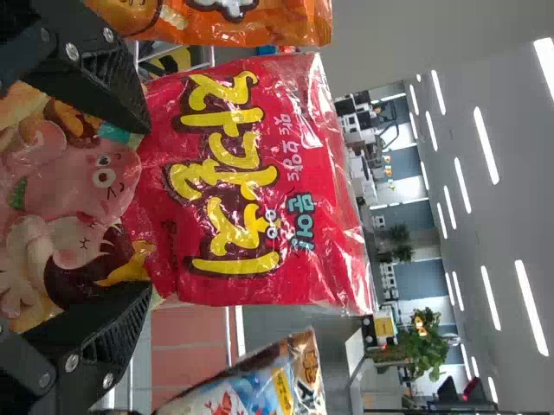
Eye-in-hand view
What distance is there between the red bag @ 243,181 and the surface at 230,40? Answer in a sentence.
Taking depth into account, the red bag @ 243,181 and the surface at 230,40 are 14.3cm apart.
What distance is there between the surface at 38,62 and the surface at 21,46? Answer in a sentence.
Taking depth into account, the surface at 38,62 and the surface at 21,46 are 0.7cm apart.
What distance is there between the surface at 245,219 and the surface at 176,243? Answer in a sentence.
Taking depth into account, the surface at 245,219 and the surface at 176,243 are 3.3cm apart.
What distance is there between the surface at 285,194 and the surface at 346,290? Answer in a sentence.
Taking depth into account, the surface at 285,194 and the surface at 346,290 are 5.2cm apart.
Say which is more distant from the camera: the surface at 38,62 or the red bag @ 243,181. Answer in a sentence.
Between the surface at 38,62 and the red bag @ 243,181, the one lying at greater depth is the red bag @ 243,181.
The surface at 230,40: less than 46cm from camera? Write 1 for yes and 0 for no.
1
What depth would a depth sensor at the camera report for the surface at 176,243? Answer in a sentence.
Along the camera's viewing axis, the surface at 176,243 is 15.4cm out.
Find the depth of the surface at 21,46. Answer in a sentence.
The camera is separated from the surface at 21,46 by 8.8cm.
